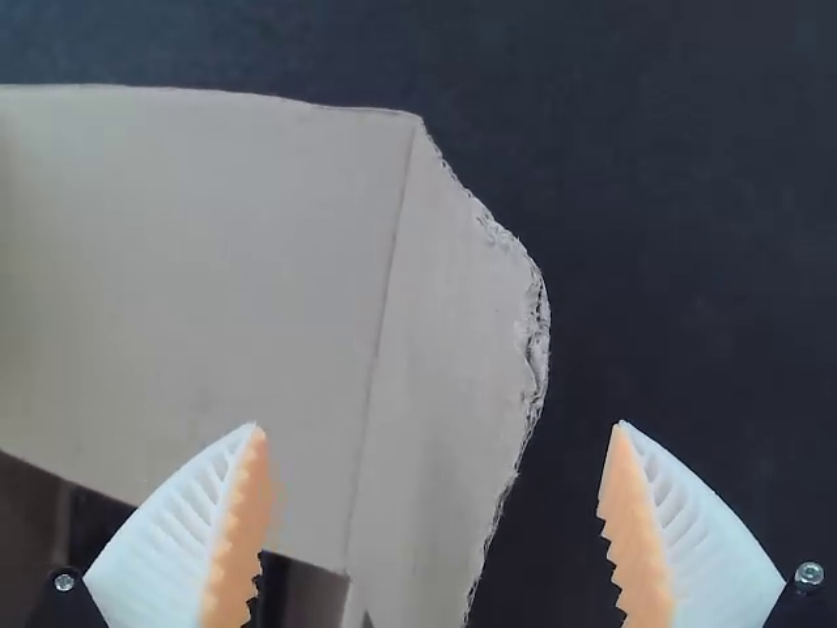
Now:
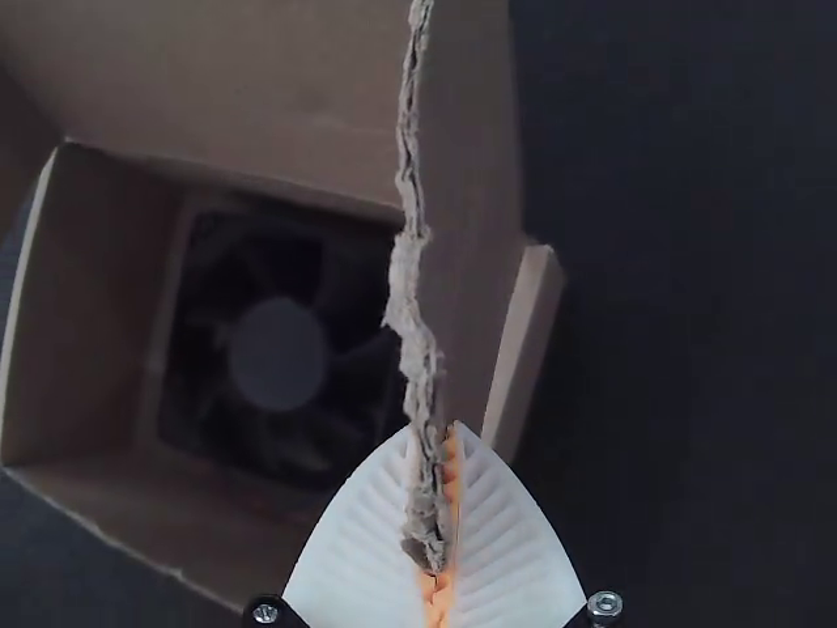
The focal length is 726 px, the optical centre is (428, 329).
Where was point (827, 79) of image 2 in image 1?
[671, 320]
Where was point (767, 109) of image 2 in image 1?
[603, 365]
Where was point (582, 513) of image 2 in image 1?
out of view
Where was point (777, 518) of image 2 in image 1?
out of view
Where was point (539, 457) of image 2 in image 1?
out of view
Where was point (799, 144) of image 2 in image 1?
[636, 397]
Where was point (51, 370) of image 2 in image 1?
out of view
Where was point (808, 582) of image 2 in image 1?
out of view
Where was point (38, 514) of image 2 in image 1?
out of view
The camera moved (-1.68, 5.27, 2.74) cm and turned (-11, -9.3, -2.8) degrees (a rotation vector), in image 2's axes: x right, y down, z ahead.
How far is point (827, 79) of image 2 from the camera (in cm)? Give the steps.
In image 1: (671, 320)
Lens distortion: too large to triangulate
Depth by eye ≈ 23.6 cm
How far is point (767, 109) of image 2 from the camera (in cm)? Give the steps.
In image 1: (603, 365)
Lens distortion: too large to triangulate
Depth by eye ≈ 24.3 cm
